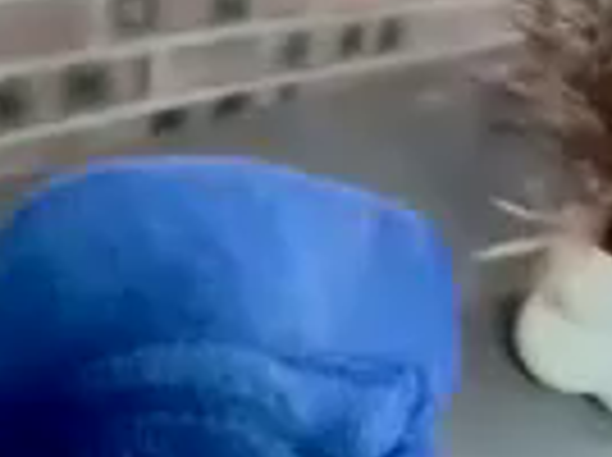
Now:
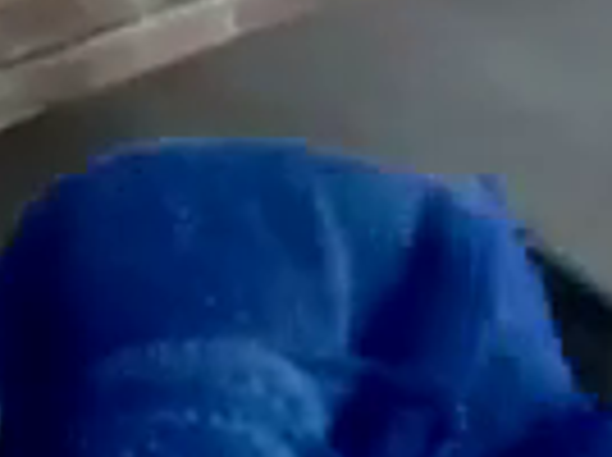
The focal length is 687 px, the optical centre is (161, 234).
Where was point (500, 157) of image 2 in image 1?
hidden
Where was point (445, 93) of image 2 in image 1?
hidden
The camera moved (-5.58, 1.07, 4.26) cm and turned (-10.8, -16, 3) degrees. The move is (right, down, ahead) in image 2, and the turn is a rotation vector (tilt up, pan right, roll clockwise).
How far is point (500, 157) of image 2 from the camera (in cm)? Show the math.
Match in image 1: hidden, so can't triangulate
Estimated depth ~ 28.9 cm
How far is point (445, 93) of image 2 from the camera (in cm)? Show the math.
Match in image 1: hidden, so can't triangulate
Estimated depth ~ 32.6 cm
